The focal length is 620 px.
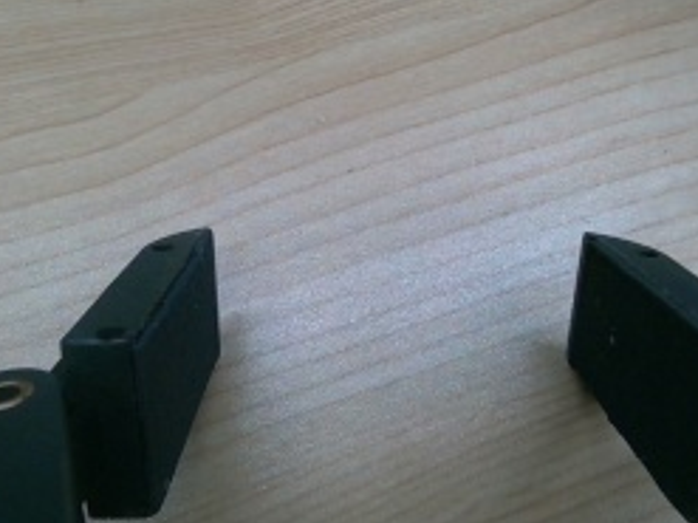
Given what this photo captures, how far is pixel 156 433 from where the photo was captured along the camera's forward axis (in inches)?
2.78

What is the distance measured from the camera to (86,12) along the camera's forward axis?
0.484ft

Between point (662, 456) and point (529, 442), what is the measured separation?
31mm

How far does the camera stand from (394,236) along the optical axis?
0.122 meters

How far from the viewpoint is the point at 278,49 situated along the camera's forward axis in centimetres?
14.4

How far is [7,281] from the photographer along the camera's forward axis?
0.116m

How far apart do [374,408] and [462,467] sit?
0.057 ft

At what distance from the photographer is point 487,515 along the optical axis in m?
0.099

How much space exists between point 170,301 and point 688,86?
0.418 feet

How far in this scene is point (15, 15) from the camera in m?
0.147

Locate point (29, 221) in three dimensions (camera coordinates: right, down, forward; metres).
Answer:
(-0.064, -0.008, 0.121)

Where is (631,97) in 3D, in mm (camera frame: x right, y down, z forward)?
(64, -37, 138)

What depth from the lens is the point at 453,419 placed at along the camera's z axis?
10.6 cm

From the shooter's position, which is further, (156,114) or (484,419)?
(156,114)

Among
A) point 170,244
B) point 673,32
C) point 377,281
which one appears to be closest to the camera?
point 170,244

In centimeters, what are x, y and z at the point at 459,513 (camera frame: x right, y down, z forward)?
(1.7, 4.0, 9.9)

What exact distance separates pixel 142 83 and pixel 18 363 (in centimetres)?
6.7

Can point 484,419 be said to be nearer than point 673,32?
Yes

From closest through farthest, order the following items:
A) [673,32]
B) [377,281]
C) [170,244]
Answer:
[170,244] < [377,281] < [673,32]

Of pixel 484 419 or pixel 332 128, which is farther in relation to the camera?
pixel 332 128

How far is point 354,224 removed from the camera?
0.402ft
